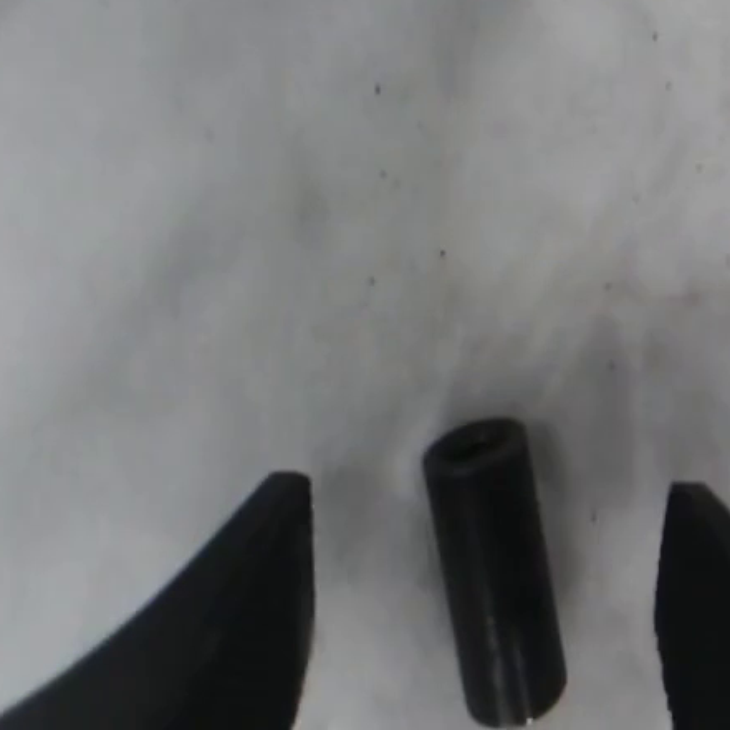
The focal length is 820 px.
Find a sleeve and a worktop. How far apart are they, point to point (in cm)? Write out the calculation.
Sleeve: at (494, 573), depth ≈ 14.6 cm
Worktop: at (447, 134), depth ≈ 15.6 cm
Offset across the image ≈ 8.1 cm
Depth offset = 15.6 − 14.6 = 1.0 cm
Distance = √(offset across the image² + depth offset²) = √(8.1² + 1.0²) = 8.2 cm
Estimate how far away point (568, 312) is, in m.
0.162
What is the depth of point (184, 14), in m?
0.147
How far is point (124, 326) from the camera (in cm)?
15.4
